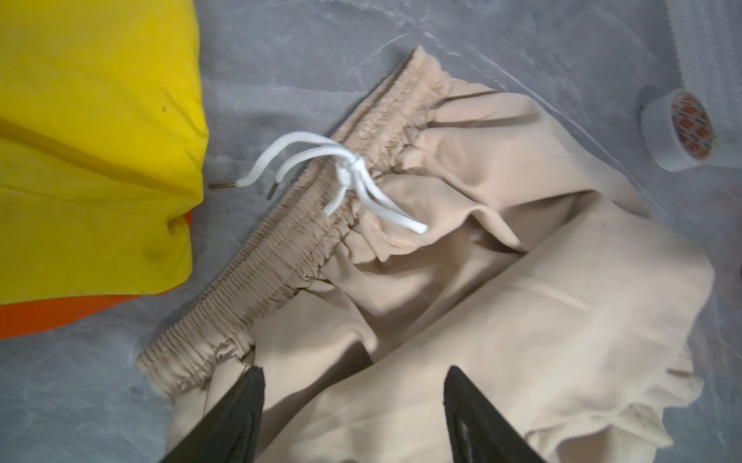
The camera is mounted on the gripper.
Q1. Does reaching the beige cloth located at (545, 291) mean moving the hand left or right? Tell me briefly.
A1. Horizontally, the beige cloth located at (545, 291) is offset from the gripper to the right.

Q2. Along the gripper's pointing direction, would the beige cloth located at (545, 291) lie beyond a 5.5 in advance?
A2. nope

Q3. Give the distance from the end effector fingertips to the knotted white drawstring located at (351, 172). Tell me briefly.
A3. The knotted white drawstring located at (351, 172) sits 0.108 m from the gripper's fingertips.

